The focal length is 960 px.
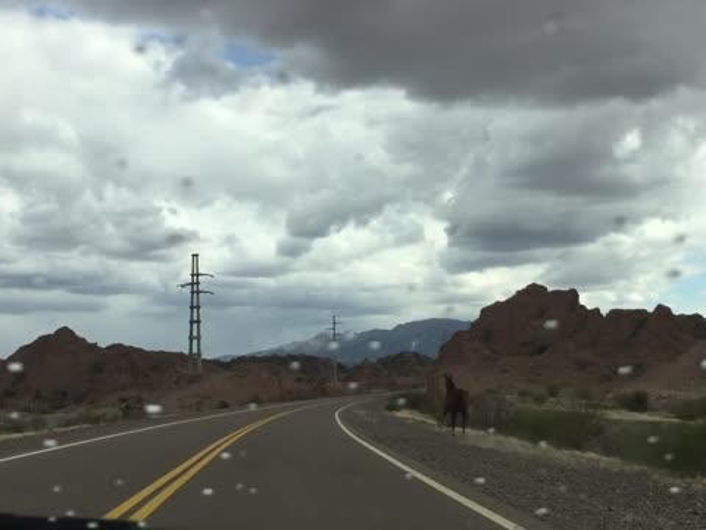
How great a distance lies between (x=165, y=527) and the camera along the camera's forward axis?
9.40 meters

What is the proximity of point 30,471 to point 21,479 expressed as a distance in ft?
4.03

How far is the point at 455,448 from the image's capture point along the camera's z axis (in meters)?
22.9

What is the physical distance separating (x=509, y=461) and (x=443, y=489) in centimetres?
624

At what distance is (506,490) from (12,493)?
22.1 feet

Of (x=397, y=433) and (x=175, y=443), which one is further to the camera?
(x=397, y=433)

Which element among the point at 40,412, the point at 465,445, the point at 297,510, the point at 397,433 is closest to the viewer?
the point at 297,510

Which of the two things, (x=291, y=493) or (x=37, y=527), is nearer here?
(x=37, y=527)

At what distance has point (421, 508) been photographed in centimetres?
1152

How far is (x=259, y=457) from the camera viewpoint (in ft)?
62.1

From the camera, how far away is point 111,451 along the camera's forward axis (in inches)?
796

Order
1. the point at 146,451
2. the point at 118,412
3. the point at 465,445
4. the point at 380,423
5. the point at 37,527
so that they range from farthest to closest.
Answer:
the point at 118,412, the point at 380,423, the point at 465,445, the point at 146,451, the point at 37,527

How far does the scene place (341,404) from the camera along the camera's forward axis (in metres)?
64.2

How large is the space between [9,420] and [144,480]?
36.9 meters

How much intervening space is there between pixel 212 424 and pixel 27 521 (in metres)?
26.4

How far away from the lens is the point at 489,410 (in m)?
43.0

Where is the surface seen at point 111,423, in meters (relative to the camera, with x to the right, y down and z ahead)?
(-10.18, 6.67, 40.81)

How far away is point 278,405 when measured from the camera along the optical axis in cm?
6542

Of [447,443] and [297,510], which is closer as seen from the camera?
[297,510]

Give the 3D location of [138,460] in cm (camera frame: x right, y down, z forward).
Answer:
(-396, 362, 1794)

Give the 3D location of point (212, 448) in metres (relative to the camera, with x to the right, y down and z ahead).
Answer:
(-3.06, 4.00, 21.05)

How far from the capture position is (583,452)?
86.1 ft

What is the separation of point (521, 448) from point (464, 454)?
374cm
